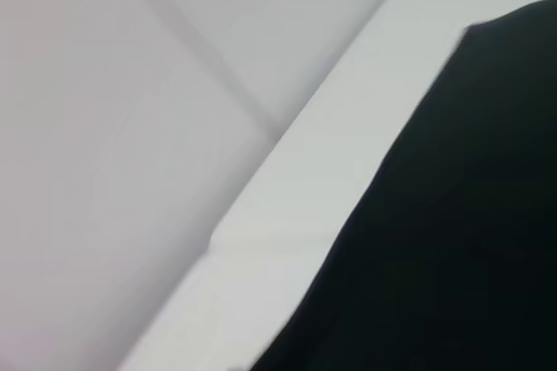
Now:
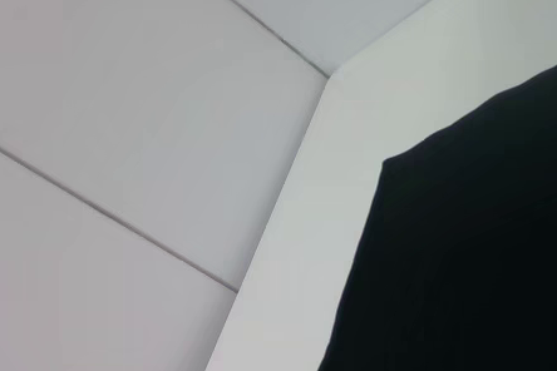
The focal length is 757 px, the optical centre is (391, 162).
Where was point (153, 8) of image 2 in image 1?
out of view
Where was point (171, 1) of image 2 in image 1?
out of view
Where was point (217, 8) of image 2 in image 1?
out of view
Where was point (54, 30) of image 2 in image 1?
out of view
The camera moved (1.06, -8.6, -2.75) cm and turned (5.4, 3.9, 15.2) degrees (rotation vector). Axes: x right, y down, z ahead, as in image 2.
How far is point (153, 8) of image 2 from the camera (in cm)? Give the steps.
Match in image 1: out of view, so can't triangulate
Estimated depth ~ 101.5 cm
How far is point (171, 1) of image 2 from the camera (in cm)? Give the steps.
Match in image 1: out of view, so can't triangulate
Estimated depth ~ 103.5 cm
